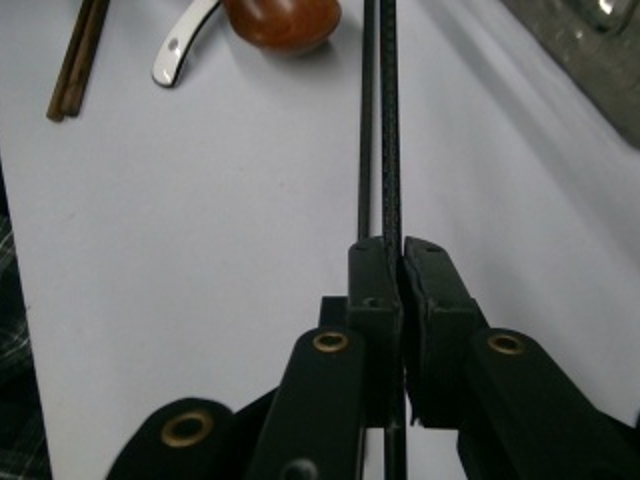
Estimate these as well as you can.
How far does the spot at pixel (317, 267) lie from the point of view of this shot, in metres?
0.178 metres
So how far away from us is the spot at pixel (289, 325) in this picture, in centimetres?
17.3 centimetres
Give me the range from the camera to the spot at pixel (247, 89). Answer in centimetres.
21.8 centimetres
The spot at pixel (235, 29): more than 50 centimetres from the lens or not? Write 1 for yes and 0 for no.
0
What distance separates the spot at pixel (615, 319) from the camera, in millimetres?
143 millimetres
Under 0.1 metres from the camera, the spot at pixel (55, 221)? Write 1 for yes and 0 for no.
0
